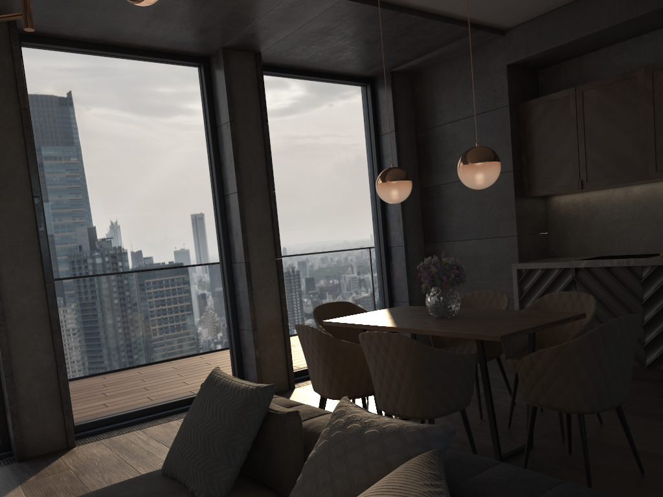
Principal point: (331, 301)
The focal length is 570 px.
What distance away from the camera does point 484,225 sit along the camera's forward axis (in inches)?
221

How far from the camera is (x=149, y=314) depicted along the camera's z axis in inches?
187

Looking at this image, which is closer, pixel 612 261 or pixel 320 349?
pixel 320 349

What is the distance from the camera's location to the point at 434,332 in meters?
3.10

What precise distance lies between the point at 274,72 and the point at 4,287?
3046 millimetres

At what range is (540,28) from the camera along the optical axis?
488cm

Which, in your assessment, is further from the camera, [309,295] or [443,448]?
[309,295]

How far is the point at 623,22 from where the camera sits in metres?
4.36

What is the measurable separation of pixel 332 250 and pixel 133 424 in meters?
2.55

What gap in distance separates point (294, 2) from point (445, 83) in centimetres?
222

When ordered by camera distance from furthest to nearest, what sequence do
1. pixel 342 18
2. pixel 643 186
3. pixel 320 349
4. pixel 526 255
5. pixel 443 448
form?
pixel 526 255 > pixel 643 186 > pixel 342 18 > pixel 320 349 > pixel 443 448

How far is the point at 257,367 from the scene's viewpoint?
5041mm

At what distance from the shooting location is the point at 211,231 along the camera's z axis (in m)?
5.07

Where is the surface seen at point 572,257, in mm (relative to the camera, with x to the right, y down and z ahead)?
(2296, -416, 5443)

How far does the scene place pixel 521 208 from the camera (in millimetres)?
5364

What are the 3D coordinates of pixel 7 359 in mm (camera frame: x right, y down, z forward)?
(-2200, 398, 3882)

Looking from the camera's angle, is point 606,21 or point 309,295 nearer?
point 606,21

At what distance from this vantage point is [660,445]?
3188mm

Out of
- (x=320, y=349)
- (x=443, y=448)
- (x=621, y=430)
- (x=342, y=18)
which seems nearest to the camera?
(x=443, y=448)

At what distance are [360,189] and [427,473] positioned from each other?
4917 millimetres

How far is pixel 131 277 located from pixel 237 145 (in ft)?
4.71

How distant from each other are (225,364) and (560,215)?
3.46m

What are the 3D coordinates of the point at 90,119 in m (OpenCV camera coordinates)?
(-1.87, -1.41, 4.45)
